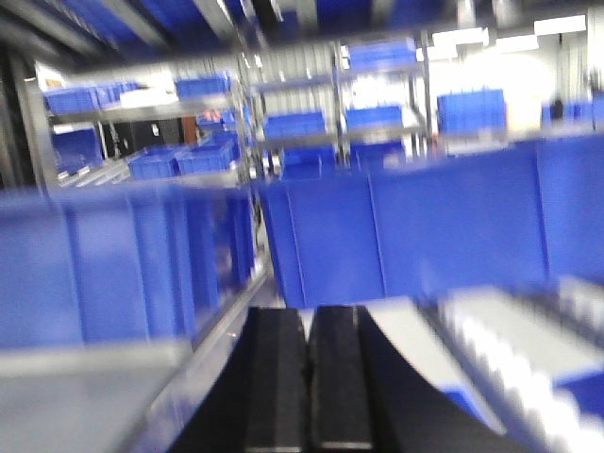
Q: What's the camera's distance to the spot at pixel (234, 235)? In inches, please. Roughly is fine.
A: About 28 inches
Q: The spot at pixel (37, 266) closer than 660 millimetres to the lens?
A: Yes
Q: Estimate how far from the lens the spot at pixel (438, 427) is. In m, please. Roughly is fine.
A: About 0.07 metres
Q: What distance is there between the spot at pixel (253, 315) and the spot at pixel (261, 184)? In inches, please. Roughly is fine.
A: About 18 inches
